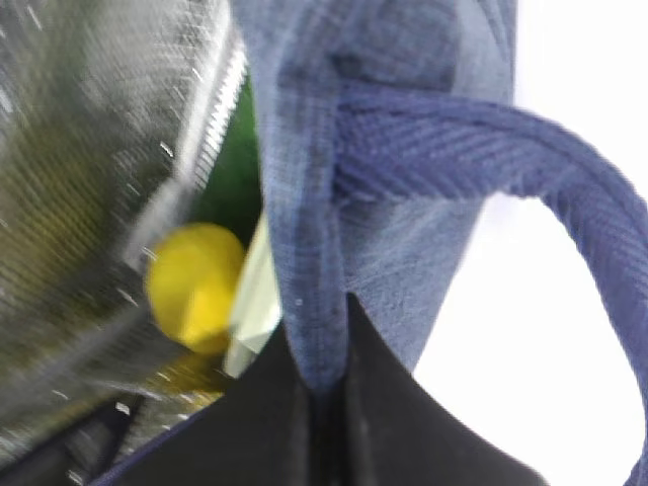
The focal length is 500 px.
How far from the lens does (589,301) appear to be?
203mm

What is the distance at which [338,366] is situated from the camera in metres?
0.09

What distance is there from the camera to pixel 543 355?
21.8 centimetres

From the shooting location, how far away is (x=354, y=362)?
86 mm

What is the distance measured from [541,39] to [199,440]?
19.7cm

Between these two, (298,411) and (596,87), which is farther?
(596,87)

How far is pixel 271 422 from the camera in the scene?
0.229ft

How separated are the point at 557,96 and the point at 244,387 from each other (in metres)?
0.18

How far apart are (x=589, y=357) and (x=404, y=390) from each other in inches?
6.47

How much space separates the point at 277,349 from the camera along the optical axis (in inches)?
3.52

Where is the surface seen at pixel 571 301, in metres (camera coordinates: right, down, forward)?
(0.101, 0.032, 0.207)

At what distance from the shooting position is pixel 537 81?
7.96 inches

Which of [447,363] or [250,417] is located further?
[447,363]

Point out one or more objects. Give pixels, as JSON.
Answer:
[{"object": "cucumber", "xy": [238, 172]}, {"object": "lemon", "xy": [194, 285]}, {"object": "lunch box", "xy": [254, 305]}]

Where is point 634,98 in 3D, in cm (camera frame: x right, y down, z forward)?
(11.4, -4.6, 18.5)

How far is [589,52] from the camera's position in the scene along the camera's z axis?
190 millimetres

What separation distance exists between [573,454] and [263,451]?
0.21 m
